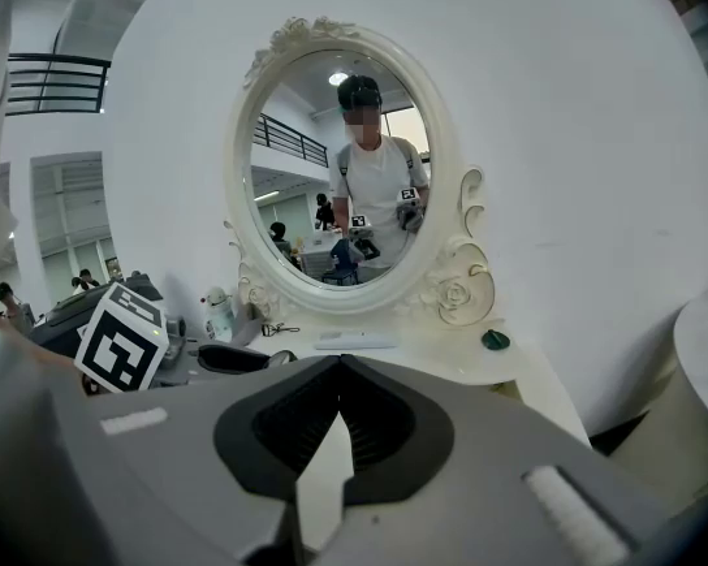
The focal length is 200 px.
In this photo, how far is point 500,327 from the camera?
36.9 centimetres

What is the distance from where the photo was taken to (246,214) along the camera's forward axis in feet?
1.51

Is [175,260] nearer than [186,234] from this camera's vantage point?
No

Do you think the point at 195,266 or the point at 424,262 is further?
the point at 195,266

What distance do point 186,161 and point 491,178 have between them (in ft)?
2.75

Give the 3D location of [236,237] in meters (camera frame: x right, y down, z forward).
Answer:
(-0.324, -0.121, 0.479)

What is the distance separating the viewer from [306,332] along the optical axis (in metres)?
0.50

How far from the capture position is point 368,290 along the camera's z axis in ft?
1.40

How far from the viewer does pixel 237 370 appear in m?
0.22

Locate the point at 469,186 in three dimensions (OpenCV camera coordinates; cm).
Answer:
(20.3, -16.2, 29.4)

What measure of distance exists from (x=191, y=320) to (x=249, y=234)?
659mm

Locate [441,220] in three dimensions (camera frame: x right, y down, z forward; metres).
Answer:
(0.158, -0.109, 0.326)

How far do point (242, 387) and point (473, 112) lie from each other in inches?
18.69

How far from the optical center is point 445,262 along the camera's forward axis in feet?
1.18

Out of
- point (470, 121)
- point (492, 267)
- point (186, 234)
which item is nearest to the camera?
point (470, 121)

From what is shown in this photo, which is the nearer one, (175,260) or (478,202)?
(478,202)

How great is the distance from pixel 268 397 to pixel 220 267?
0.63 metres

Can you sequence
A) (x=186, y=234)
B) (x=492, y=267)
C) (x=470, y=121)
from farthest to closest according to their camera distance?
(x=186, y=234)
(x=492, y=267)
(x=470, y=121)

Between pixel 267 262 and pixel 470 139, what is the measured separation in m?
0.52

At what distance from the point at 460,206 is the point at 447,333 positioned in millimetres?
261

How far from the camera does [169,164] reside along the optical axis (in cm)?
46.8

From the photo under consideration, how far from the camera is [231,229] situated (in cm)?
47.5

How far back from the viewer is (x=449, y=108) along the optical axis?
0.25 m
